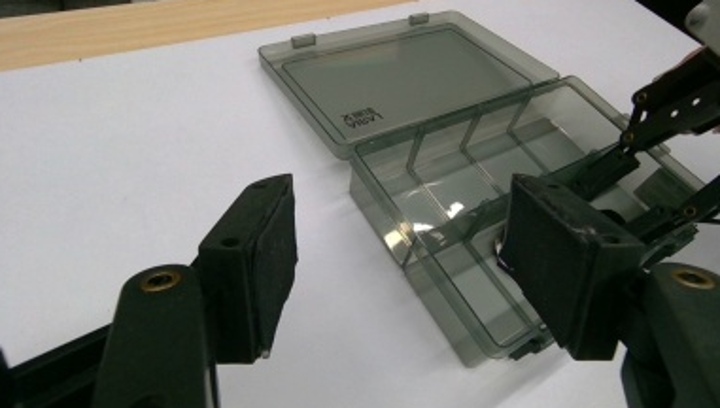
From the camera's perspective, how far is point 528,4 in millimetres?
444

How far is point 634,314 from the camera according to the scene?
0.07 metres

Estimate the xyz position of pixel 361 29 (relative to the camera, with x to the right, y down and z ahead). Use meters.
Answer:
(0.002, -0.151, 0.355)

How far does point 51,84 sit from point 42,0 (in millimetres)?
1405

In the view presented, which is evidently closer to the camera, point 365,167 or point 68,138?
point 365,167

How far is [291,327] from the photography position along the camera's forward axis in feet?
0.68

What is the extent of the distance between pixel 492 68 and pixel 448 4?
0.347ft

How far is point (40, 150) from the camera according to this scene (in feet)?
0.82

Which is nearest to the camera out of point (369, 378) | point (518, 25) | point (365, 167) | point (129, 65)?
point (369, 378)

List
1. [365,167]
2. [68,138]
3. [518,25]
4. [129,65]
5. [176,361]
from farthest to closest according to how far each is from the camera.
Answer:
[518,25], [129,65], [68,138], [365,167], [176,361]

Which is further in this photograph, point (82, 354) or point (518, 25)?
point (518, 25)

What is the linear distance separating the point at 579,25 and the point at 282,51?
12.89 inches

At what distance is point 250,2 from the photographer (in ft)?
1.34

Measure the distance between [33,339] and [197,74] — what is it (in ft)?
0.65

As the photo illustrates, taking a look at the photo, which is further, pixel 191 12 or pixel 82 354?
pixel 191 12

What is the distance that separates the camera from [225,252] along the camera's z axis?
7.4cm

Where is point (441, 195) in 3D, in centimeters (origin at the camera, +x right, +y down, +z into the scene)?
(5.4, -0.6, 27.0)

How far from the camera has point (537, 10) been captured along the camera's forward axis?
44.0 cm

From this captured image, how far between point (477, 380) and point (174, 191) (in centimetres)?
19.9

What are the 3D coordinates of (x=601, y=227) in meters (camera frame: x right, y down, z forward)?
(0.048, 0.005, 0.079)

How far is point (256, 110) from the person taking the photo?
29.4 centimetres

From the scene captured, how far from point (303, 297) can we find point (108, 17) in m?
0.32

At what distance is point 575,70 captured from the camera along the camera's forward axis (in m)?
0.38
